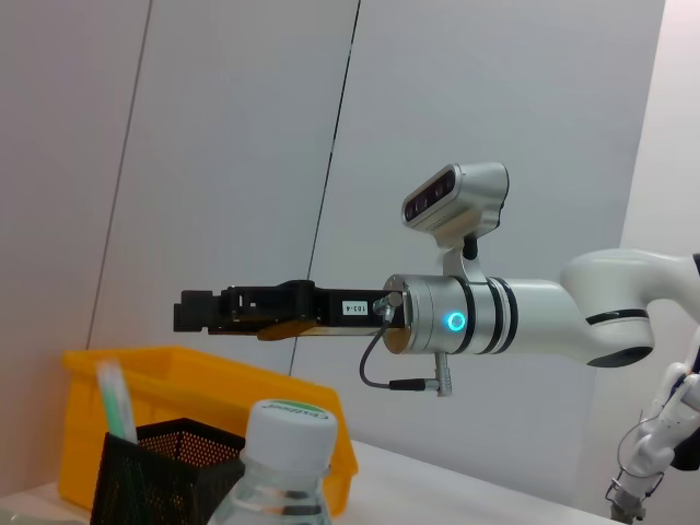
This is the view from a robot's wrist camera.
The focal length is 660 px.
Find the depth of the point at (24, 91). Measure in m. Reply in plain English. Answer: The depth is 0.496 metres.
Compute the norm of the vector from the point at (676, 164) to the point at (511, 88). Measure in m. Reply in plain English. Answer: ~1.754 metres
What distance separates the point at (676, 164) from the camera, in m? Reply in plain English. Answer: Roughly 2.354 metres from the viewpoint.
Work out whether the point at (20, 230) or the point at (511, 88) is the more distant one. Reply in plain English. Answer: I'd go with the point at (511, 88).
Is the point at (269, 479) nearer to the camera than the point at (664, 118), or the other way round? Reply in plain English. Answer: That would be the point at (269, 479).
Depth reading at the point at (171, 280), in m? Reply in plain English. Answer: Looks like 0.682 metres.
